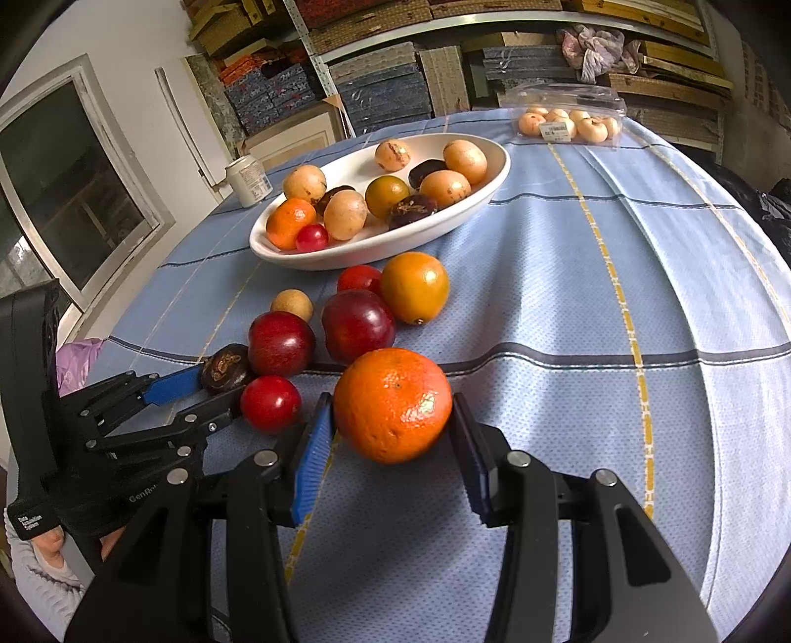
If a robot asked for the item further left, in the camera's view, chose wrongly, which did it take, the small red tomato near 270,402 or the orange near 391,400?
the orange
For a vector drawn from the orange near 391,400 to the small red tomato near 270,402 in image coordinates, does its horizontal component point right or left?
left
